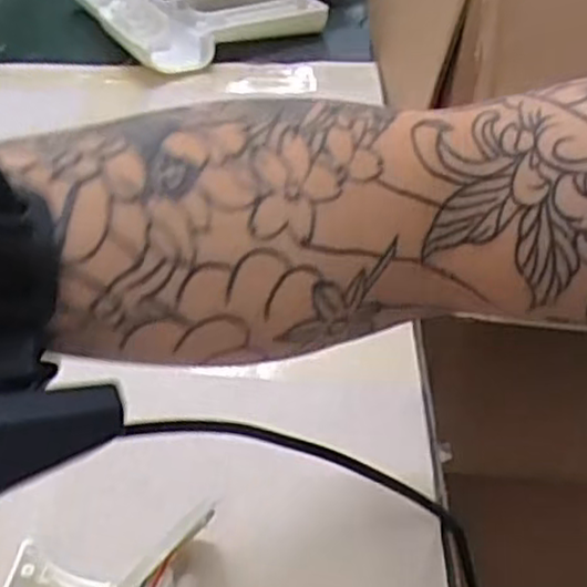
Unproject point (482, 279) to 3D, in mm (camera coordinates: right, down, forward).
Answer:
(62, -5, 274)

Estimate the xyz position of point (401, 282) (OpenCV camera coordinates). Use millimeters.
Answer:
(36, -4, 275)

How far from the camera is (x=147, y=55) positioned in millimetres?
724

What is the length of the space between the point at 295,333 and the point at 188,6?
588 millimetres

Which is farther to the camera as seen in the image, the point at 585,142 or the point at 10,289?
the point at 585,142

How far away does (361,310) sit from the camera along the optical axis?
0.273 meters

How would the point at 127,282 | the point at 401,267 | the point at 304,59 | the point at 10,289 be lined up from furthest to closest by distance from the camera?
1. the point at 304,59
2. the point at 401,267
3. the point at 127,282
4. the point at 10,289

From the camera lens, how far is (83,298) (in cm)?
22.0

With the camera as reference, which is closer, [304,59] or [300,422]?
[300,422]

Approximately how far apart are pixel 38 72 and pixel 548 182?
58.6 centimetres

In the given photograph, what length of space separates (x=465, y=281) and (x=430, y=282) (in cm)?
1.2

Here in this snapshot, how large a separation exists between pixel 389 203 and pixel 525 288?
0.052m

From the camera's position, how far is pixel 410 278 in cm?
27.5

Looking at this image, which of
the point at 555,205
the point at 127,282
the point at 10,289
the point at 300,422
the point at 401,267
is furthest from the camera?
the point at 300,422

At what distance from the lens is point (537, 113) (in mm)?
258

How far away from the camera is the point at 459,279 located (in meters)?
0.278

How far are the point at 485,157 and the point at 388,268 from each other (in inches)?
1.83

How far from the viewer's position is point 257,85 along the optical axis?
73.0 centimetres

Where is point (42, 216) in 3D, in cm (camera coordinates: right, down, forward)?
(-6.5, -2.0, 20.7)

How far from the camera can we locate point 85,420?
228 mm

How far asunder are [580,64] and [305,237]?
0.358 m

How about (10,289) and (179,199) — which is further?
(179,199)

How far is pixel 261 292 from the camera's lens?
0.247 m
